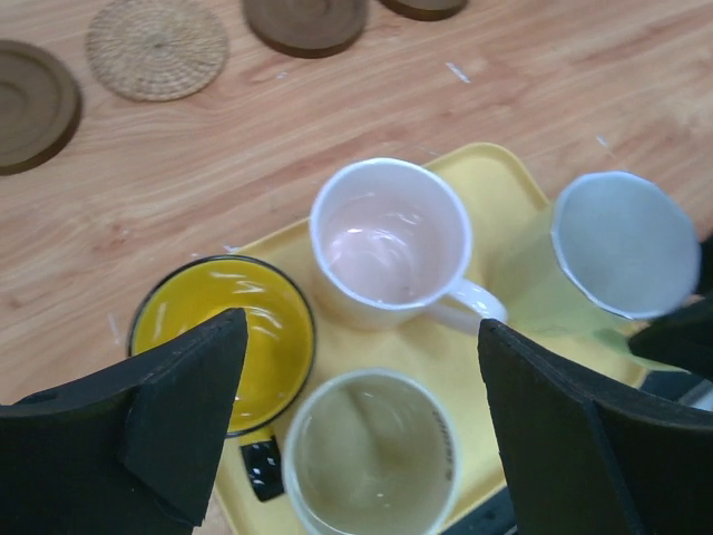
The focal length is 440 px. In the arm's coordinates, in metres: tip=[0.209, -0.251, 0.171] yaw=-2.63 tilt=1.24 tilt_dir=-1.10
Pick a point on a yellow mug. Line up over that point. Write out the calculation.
Yellow mug: at (212, 284)
Where the gripper would land: (332, 379)
Offset right in the image: about -0.071 m
Offset up in the image: about 0.037 m
Image right, in the arm's axes = (cos(yaw), sin(yaw)) = (cos(-2.63), sin(-2.63)) = (-0.872, -0.490)
Image up, in the arm's axes = (-sin(yaw), cos(yaw)) = (0.490, -0.872)
Move = offset right * image right + offset up * image up = -0.071 * (-0.872, -0.490) + 0.037 * (0.490, -0.872) = (0.080, 0.003) m
Target = tip + move = (0.209, -0.251) + (0.080, 0.003) = (0.289, -0.248) m
Distance to move = sqrt(0.080^2 + 0.003^2) = 0.080 m
Lined up before the move (within 0.02 m)? 0.080 >= 0.02, so no
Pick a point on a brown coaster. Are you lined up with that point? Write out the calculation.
Brown coaster: at (152, 49)
Where the gripper would land: (332, 379)
Offset right in the image: about -0.160 m
Offset up in the image: about 0.248 m
Image right, in the arm's axes = (cos(yaw), sin(yaw)) = (cos(-2.63), sin(-2.63)) = (-0.872, -0.490)
Image up, in the arm's axes = (-sin(yaw), cos(yaw)) = (0.490, -0.872)
Move = offset right * image right + offset up * image up = -0.160 * (-0.872, -0.490) + 0.248 * (0.490, -0.872) = (0.261, -0.138) m
Target = tip + move = (0.209, -0.251) + (0.261, -0.138) = (0.470, -0.389) m
Distance to move = sqrt(0.261^2 + (-0.138)^2) = 0.295 m
Lined up (within 0.02 m)? 0.295 >= 0.02, so no
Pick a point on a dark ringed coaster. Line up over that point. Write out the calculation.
Dark ringed coaster: at (40, 97)
Where the gripper would land: (332, 379)
Offset right in the image: about -0.227 m
Offset up in the image: about 0.190 m
Image right, in the arm's axes = (cos(yaw), sin(yaw)) = (cos(-2.63), sin(-2.63)) = (-0.872, -0.490)
Image up, in the arm's axes = (-sin(yaw), cos(yaw)) = (0.490, -0.872)
Move = offset right * image right + offset up * image up = -0.227 * (-0.872, -0.490) + 0.190 * (0.490, -0.872) = (0.291, -0.054) m
Target = tip + move = (0.209, -0.251) + (0.291, -0.054) = (0.500, -0.305) m
Distance to move = sqrt(0.291^2 + (-0.054)^2) = 0.296 m
Lined up before the move (within 0.02 m)? 0.296 >= 0.02, so no
